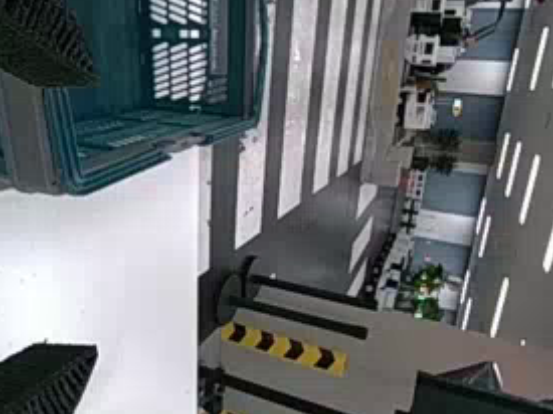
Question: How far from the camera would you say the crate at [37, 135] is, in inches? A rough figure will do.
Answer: approx. 10 inches

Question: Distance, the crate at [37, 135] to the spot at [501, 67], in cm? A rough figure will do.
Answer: approx. 1539 centimetres

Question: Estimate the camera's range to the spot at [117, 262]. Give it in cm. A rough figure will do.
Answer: approx. 56 centimetres

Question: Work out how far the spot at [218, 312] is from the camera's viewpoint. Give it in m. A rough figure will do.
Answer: approx. 2.64 metres

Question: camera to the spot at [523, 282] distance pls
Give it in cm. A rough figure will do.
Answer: approx. 698 centimetres

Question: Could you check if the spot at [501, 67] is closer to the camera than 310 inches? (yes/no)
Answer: no

